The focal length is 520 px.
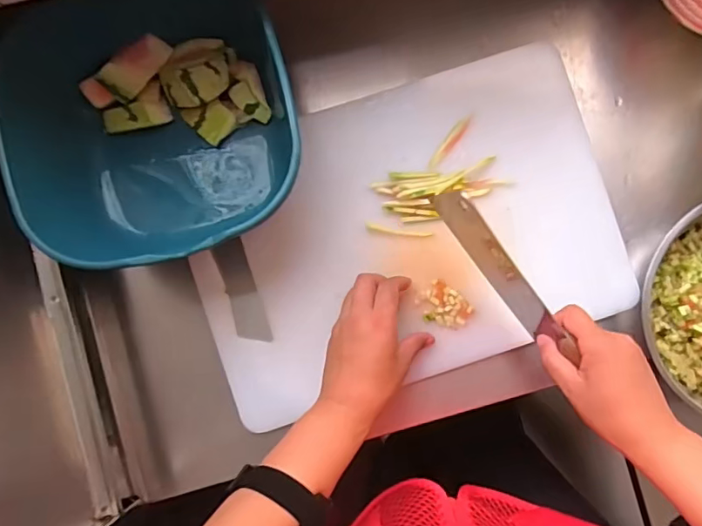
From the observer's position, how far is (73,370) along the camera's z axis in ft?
1.639

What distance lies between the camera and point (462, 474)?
0.884 metres

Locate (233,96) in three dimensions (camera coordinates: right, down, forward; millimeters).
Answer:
(-115, -166, 552)

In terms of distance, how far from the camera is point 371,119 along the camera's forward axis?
542 millimetres

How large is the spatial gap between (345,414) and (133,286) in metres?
0.340

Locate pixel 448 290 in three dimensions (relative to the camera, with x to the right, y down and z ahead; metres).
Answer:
(0.101, 0.029, 0.524)

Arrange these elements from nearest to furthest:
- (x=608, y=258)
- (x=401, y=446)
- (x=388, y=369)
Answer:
(x=388, y=369) → (x=608, y=258) → (x=401, y=446)

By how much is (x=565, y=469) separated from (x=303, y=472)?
0.577 meters

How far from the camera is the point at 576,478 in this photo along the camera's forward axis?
77.5 centimetres

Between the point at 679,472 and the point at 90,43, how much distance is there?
0.633 metres

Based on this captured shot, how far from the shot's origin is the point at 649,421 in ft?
1.205

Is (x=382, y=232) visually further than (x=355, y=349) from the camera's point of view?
Yes

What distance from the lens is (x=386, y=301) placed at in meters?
0.471

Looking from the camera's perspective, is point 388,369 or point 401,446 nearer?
point 388,369

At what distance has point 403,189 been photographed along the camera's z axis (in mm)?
526

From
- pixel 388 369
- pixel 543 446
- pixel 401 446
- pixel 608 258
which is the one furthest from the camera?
pixel 401 446

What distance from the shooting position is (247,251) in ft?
1.789

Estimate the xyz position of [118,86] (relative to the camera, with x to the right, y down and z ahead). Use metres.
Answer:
(-0.227, -0.173, 0.558)

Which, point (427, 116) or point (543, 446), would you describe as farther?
point (543, 446)

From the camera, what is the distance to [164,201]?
1.808ft

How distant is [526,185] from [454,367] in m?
0.203

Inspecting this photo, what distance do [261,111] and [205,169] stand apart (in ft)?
0.268

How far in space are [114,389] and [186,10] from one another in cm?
38.3
